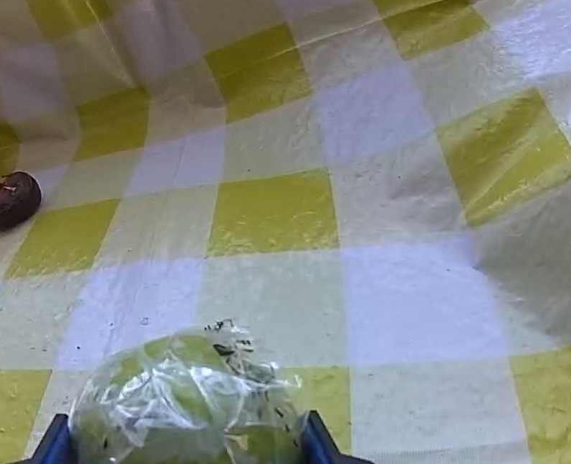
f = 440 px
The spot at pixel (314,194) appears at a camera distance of 212mm.
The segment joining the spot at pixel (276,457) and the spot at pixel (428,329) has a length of 80mm.
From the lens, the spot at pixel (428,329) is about 148mm away.
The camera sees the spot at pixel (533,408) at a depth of 119mm.
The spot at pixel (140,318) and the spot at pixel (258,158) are 113mm apart.
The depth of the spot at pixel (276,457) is 90mm.
